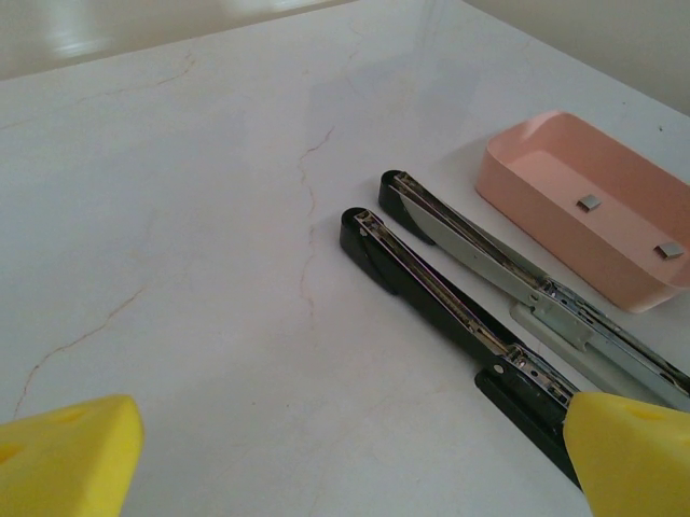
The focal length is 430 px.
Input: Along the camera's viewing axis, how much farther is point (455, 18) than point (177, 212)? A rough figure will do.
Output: It's 12 inches farther away.
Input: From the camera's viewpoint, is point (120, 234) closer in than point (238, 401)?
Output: No
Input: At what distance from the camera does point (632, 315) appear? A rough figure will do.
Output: Estimated at 12 inches.
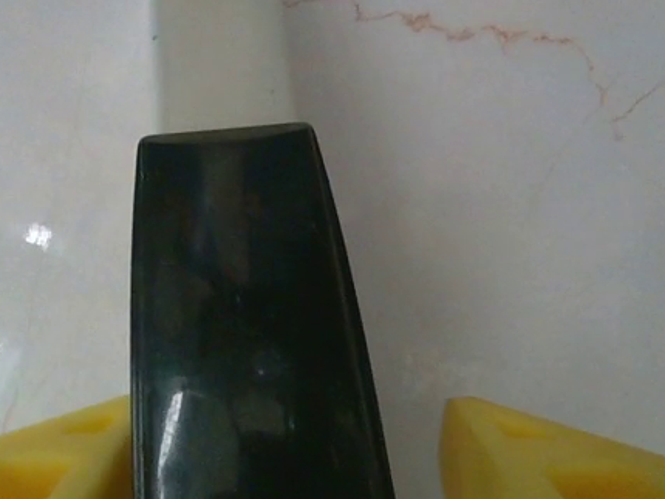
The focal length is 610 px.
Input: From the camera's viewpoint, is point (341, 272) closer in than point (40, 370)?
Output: Yes
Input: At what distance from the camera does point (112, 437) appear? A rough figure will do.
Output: Estimated at 3 inches.
